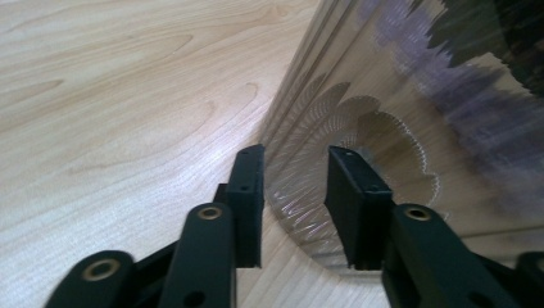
Query: What distance is pixel 340,179 from the camera at (centimetres)? Round it.
Result: 9 centimetres
Query: Which is the closer of the two, pixel 240,275 or pixel 159,80?
Result: pixel 240,275
Query: Which of these is closer to the viewer: pixel 94,198 or pixel 30,276?
Result: pixel 30,276
Query: What depth would a depth sensor at the camera report for pixel 94,104 (centimetres)? Round it.
Result: 17 centimetres
Query: what depth is pixel 46,121 at
[centimetres] Round it.
Result: 16 centimetres
Query: What is the direct line distance between pixel 94,198 and pixel 30,276 (centimetres)? Round it.
Result: 4 centimetres
